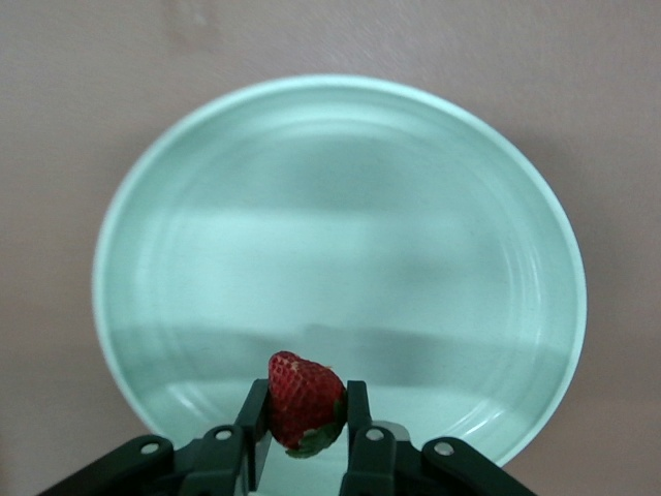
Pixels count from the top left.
**So how far away from us is the surface at x=91, y=460 in this picture?**
~227 millimeters.

**Estimate, in the real 3D scene, the distance from the surface at x=577, y=434 to the surface at x=463, y=163.**
~154 millimeters.

**What distance is the surface at x=522, y=304 from the camera at?**
~166 millimeters.

**I'm trying to tell which is farther from the camera, the surface at x=577, y=434 or the surface at x=146, y=160.**
The surface at x=577, y=434.

**Checking: how far is the surface at x=541, y=421 from my camera right now?**
~169 millimeters.

**depth of the surface at x=209, y=250**
~174 millimeters.

**Where along the depth axis is the surface at x=463, y=163, counting from the camera?**
~148 millimeters.

**Tell me the distance between the surface at x=91, y=460 and the surface at x=541, y=421.**
~239 millimeters.

